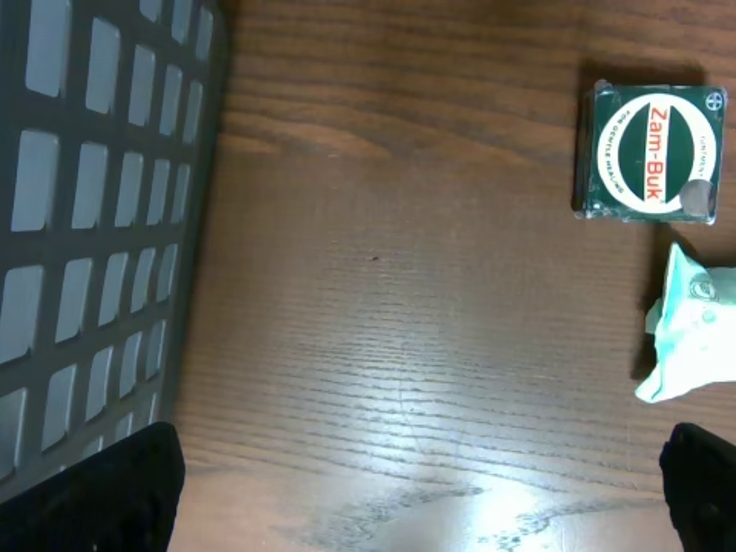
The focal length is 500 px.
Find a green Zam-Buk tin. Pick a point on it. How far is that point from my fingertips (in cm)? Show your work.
Where the fingertips would meet: pixel (413, 453), depth ≈ 9.5 cm
Green Zam-Buk tin: pixel (650, 144), depth ≈ 23.3 cm
Forward = object depth - fingertip depth = 23.3 - 9.5 = 13.8 cm
Right of the fingertips ≈ 11.0 cm
Down from the fingertips ≈ -9.6 cm
Distance = √(forward² + right² + down²) = √(13.8² + 11.0² + (-9.6)²) = 20.1 cm
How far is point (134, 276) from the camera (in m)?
0.209
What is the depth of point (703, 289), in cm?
22.9
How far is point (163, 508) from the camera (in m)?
0.092
